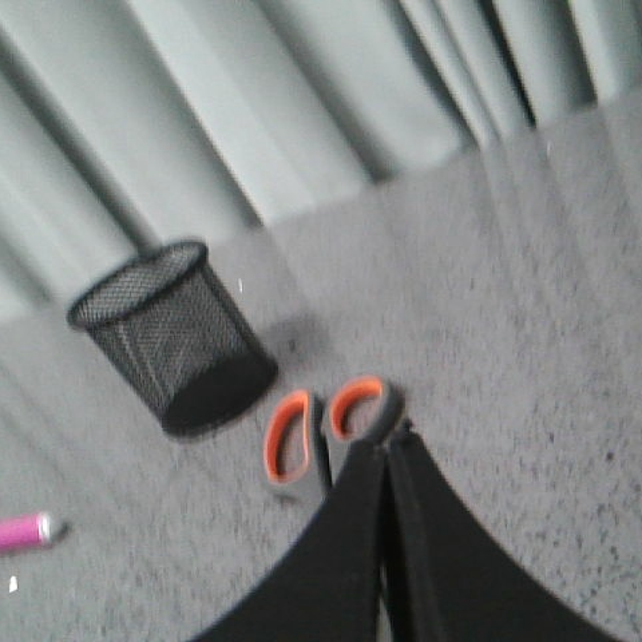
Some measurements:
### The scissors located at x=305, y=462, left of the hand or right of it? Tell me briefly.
I'm going with left.

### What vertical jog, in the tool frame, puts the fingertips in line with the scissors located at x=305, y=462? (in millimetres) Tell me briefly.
Go 113 mm down.

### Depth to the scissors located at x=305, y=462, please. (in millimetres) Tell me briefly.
Maybe 321 mm.

